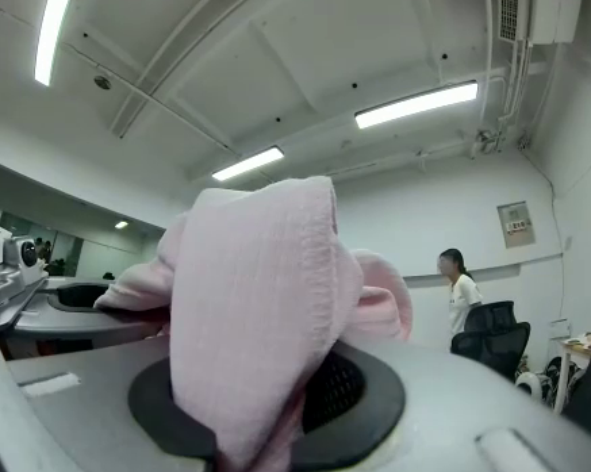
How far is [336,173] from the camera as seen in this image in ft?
9.606

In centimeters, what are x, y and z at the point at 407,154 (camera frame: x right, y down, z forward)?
(148.6, -102.0, 240.5)

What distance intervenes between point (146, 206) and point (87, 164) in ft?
3.795

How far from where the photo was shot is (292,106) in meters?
2.243

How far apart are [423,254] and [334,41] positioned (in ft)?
8.613

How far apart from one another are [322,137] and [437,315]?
2753mm

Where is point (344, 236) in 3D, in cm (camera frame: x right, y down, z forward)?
(73.4, 0.6, 307.5)

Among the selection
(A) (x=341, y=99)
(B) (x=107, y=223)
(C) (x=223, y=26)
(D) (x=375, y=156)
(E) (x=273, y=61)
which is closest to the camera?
(C) (x=223, y=26)

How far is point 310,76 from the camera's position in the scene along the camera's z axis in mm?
1822

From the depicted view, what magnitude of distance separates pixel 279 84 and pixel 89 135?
2904 millimetres

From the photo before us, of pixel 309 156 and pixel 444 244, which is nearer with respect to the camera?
pixel 444 244

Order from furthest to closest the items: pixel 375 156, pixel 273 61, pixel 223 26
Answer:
pixel 375 156
pixel 273 61
pixel 223 26

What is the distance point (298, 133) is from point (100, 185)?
9.750 ft

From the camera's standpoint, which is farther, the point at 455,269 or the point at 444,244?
the point at 444,244

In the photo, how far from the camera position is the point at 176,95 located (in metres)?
1.930

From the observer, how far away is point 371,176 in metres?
3.007

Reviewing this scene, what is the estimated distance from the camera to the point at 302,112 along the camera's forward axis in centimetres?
232.8

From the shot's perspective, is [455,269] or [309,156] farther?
[309,156]

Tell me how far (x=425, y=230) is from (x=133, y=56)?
4159mm

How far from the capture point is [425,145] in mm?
2298

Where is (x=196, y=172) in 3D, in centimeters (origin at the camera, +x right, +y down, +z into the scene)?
(-183.2, -117.2, 340.7)

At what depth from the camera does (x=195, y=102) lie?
207.0cm

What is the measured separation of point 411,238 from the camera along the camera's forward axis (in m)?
2.580
